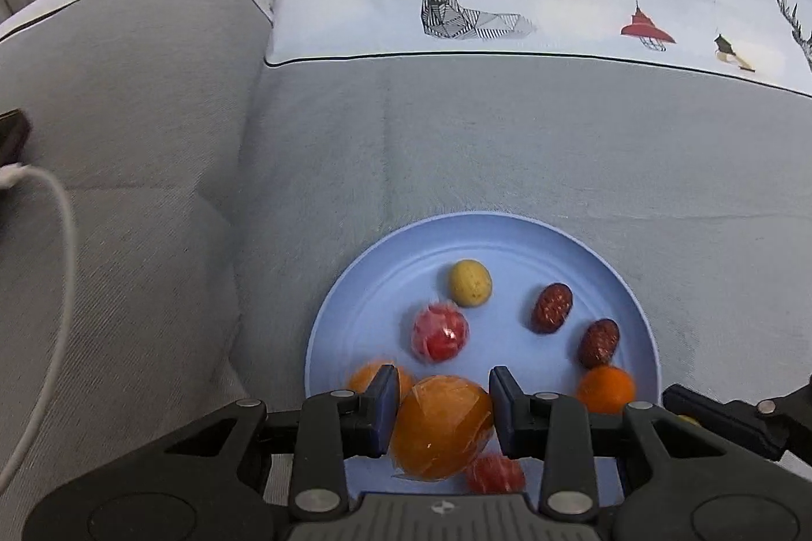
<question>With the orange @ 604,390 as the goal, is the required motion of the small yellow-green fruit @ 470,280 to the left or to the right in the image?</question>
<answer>right</answer>
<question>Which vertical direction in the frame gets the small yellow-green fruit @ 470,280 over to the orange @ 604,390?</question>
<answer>down</answer>
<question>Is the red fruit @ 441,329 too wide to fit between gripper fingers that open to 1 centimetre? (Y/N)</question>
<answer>Y</answer>
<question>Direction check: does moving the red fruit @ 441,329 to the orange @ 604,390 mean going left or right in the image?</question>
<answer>right</answer>
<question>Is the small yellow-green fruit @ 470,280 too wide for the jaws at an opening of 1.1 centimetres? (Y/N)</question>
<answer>Y</answer>
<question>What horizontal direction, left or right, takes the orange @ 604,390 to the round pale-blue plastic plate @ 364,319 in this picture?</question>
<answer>left</answer>
